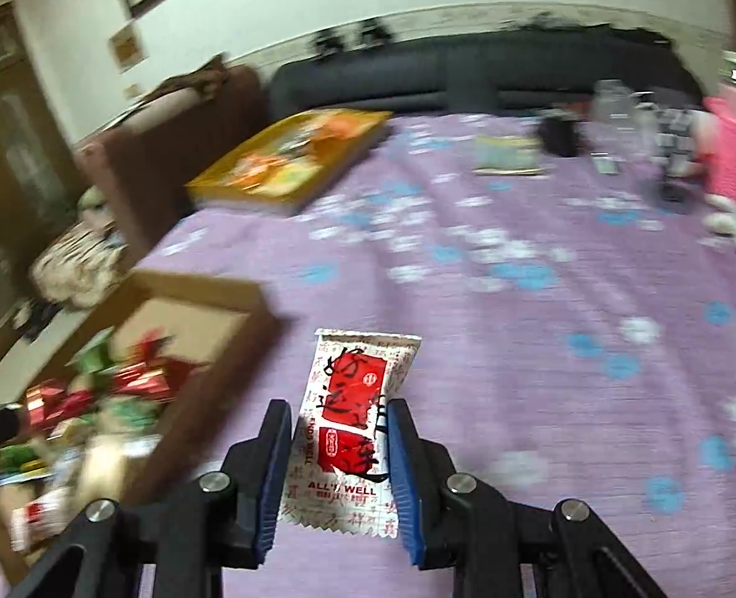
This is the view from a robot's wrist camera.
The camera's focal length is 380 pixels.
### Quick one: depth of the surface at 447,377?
Roughly 22.7 centimetres from the viewpoint.

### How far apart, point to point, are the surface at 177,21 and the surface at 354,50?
Just about 110.6 centimetres.

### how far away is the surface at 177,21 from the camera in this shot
The surface at 177,21 sits about 150.9 centimetres away.

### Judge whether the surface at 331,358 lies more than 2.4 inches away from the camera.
yes

